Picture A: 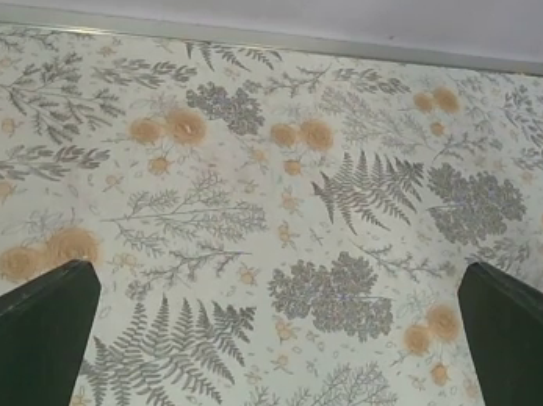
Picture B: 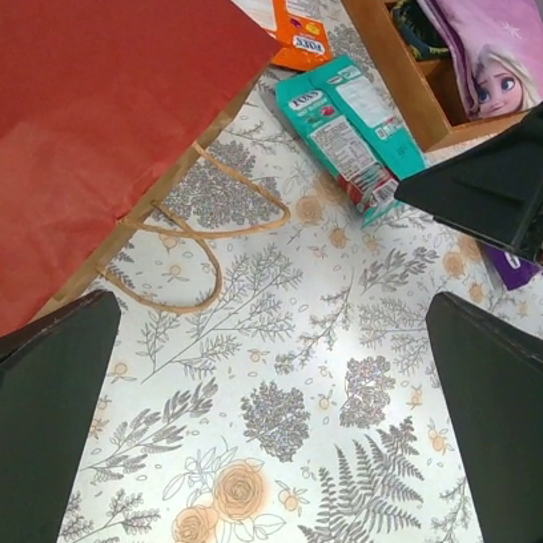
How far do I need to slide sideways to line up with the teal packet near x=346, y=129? Right by 68 mm.
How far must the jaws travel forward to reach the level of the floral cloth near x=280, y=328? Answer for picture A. 176 mm.
